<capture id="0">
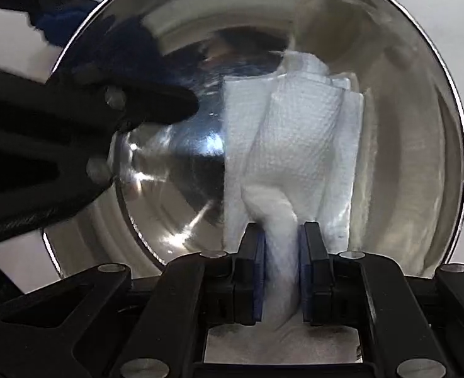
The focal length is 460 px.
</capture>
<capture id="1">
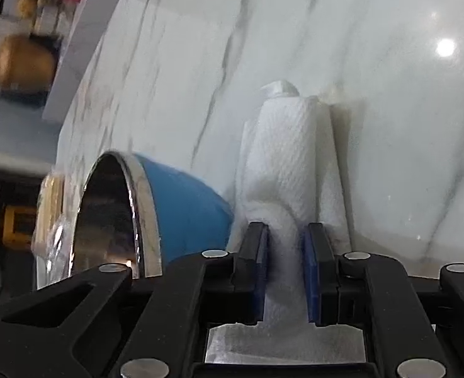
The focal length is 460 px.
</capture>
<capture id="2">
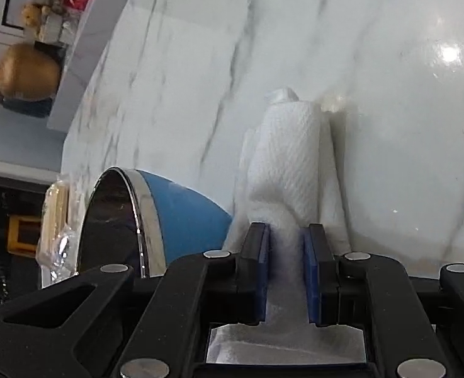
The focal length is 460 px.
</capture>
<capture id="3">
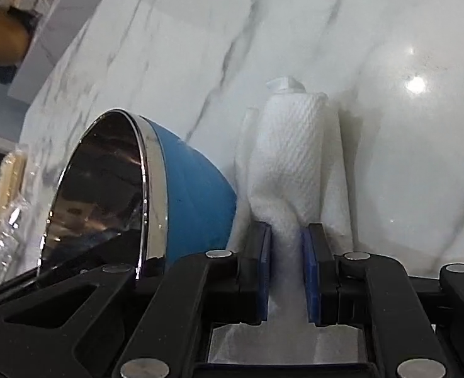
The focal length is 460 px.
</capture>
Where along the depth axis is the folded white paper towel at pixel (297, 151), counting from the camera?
14.3 cm
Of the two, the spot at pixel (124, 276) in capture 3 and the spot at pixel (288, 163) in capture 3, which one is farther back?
the spot at pixel (288, 163) in capture 3
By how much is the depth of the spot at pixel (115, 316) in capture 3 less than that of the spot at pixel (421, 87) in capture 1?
5.9 cm
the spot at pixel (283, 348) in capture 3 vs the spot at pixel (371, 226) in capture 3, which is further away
the spot at pixel (371, 226) in capture 3
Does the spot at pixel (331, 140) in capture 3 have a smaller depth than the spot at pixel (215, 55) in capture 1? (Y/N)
Y
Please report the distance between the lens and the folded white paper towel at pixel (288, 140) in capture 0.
14.6 cm
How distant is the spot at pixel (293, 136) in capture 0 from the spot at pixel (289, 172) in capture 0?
1.2 cm
